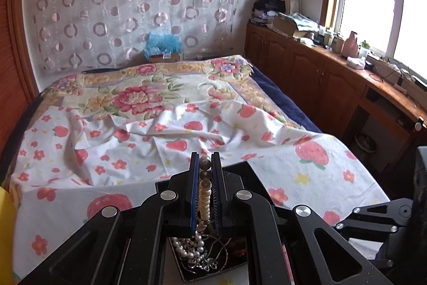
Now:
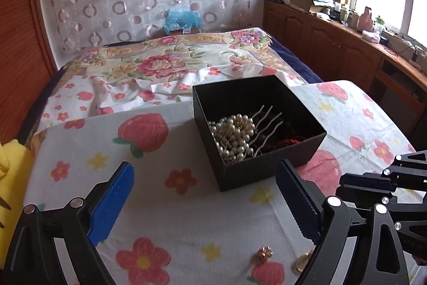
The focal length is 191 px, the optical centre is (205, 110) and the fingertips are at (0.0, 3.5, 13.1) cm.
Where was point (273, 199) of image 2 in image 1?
out of view
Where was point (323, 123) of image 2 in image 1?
[297, 200]
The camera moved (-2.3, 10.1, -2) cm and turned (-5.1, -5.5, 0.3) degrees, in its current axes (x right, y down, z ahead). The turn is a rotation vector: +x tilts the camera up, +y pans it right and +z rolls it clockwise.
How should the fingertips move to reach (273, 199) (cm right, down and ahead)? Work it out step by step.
Match in image 1: out of view, so can't triangulate
Depth by eye: about 18.6 cm
Right of the camera: about 7.5 cm
Down from the camera: about 9.8 cm
Offset = (right, down, depth) - fingertips = (7.5, 9.8, 18.6) - (0.0, 3.5, 13.1) = (7.5, 6.3, 5.5) cm
Between the fingers? no
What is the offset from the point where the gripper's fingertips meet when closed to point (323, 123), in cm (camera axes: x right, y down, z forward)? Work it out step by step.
Match in image 1: (297, 200)
Lens distortion: too large to triangulate
Depth by eye: about 27.4 cm
Right of the camera: about 19.6 cm
Down from the camera: about 2.2 cm
Offset = (right, down, depth) - fingertips = (19.6, 2.2, 27.4) - (0.0, 3.5, 13.1) = (19.6, -1.3, 14.3) cm
Between the fingers? no
